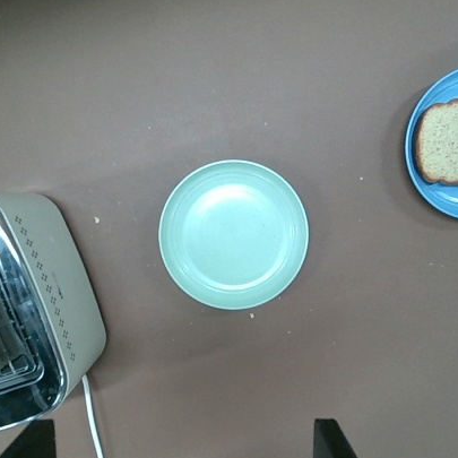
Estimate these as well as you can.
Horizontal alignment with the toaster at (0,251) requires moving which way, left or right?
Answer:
left
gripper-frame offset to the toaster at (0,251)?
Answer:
201 mm to the left, 50 mm up, 271 mm forward
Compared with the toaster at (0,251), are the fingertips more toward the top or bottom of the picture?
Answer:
bottom
